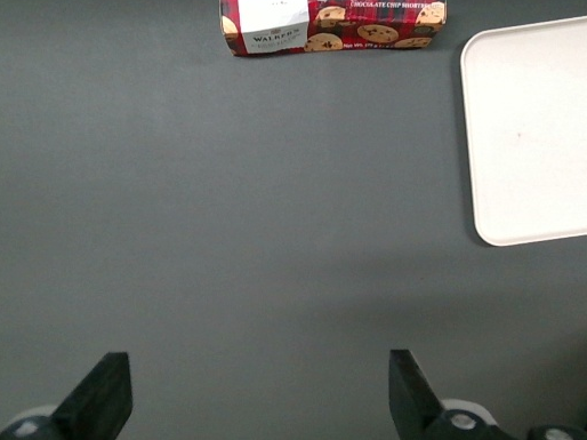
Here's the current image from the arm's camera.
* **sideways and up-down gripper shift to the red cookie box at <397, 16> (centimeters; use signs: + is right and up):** 12.6, 20.1
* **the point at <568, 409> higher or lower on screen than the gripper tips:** lower
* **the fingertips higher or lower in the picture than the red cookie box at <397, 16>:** lower
